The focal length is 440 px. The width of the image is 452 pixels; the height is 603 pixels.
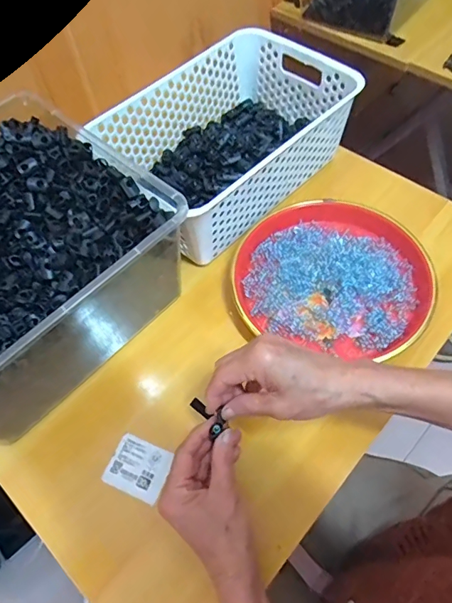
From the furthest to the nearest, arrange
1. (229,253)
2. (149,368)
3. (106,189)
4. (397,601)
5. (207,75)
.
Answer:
(207,75) > (229,253) > (149,368) > (106,189) > (397,601)

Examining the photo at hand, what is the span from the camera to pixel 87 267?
0.393 m

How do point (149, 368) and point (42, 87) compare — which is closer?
point (149, 368)

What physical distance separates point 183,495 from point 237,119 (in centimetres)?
51.8

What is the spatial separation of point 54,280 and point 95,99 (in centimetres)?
40.2

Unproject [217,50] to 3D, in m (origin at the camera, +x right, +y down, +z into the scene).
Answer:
(-0.011, -0.342, 0.602)

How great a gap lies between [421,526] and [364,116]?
1.192m

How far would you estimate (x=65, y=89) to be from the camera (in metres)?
0.653

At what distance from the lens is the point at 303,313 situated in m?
0.498

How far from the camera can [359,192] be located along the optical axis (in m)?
0.618

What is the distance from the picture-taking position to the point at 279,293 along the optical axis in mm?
510

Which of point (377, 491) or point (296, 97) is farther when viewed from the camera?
point (296, 97)

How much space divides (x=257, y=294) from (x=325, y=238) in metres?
0.110

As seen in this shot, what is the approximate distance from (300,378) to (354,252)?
9.35 inches

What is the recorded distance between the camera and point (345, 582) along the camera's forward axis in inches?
16.94

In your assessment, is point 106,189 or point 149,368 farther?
point 149,368

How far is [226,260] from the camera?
0.547 m

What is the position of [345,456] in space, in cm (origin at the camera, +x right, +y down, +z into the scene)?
(11.5, 14.9, 42.5)

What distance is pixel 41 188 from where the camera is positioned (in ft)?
1.489

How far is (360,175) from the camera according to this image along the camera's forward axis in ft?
2.025

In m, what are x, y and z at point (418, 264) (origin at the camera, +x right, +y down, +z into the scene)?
(0.224, -0.042, 0.513)

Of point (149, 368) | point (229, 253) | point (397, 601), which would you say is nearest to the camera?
point (397, 601)

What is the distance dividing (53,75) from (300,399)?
581mm
